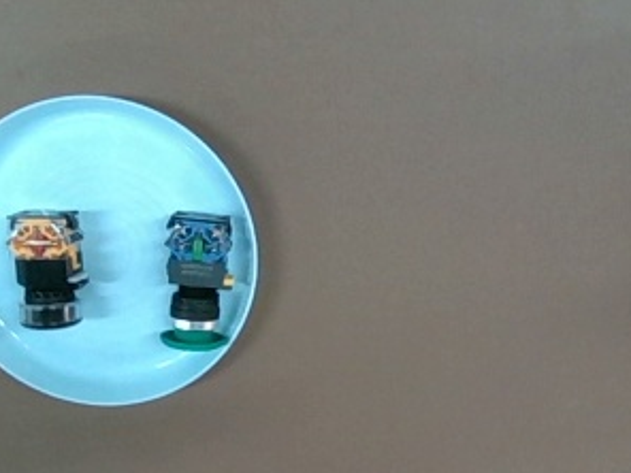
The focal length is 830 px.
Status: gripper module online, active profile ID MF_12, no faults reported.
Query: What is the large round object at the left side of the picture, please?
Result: A light blue plate.
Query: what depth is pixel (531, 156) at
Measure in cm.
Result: 49.6 cm
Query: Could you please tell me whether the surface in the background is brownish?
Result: Yes, it is.
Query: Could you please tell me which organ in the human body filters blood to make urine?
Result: The kidney.
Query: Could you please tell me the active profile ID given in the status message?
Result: The active profile ID is MF_12.
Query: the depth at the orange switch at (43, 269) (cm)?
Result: 47.8 cm
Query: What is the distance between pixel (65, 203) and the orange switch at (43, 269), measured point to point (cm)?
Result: 4.4 cm
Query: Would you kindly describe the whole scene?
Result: A round, light blue plate sits on a plain brownish surface, partly cut off by the left edge of the picture. Two small devices that look like electrical push-button switches lie on it, one with orange and black parts and the other with blue, black and green parts. The rest of the surface is empty.
